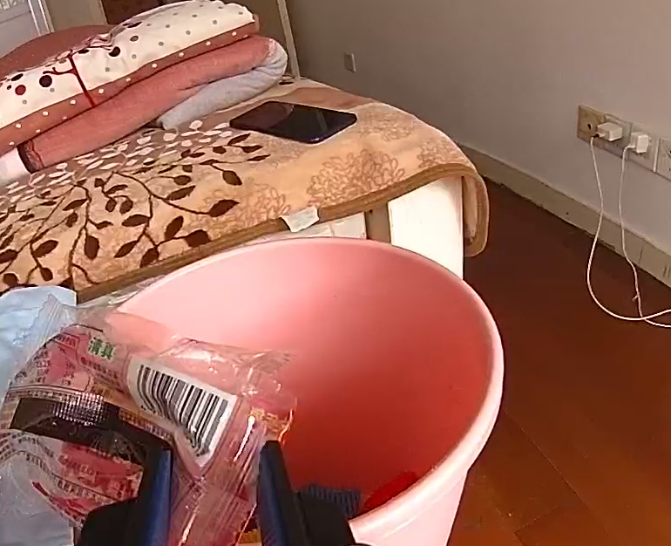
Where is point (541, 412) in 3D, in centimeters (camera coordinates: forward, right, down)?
(84.2, 35.7, 22.0)

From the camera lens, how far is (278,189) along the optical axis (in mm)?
507

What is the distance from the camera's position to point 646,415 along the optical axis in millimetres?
803

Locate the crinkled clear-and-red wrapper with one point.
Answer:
[128, 430]

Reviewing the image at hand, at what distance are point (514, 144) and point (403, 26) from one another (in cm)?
61.7

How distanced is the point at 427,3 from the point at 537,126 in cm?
57.1

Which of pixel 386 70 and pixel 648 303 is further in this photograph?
pixel 386 70

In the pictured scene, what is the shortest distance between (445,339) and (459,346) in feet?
0.049

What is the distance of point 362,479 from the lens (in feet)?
1.353

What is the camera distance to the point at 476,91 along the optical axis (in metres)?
1.583

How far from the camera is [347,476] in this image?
0.416 m

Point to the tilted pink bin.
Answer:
(404,346)

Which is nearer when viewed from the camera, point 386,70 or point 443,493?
point 443,493

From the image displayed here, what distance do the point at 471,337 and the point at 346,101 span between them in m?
0.468

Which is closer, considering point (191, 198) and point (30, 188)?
point (191, 198)

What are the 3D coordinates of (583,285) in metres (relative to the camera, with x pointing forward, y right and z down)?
(1.132, 0.569, 0.015)

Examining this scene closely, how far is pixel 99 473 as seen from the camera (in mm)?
116

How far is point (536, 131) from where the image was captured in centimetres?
140.4

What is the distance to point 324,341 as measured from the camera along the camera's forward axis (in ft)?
1.171
